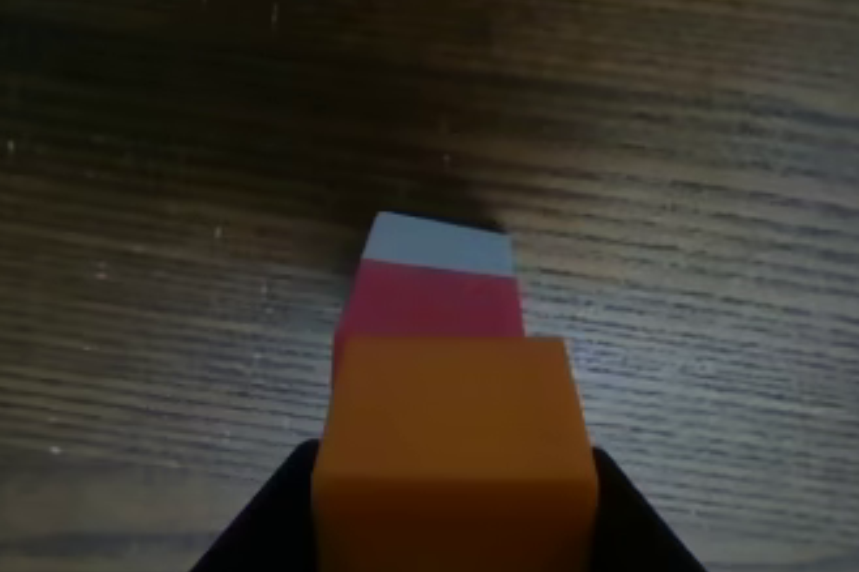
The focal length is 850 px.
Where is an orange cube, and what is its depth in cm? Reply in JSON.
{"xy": [455, 481], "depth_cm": 7.9}
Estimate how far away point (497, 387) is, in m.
0.093
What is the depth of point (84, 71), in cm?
15.6
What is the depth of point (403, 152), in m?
0.158
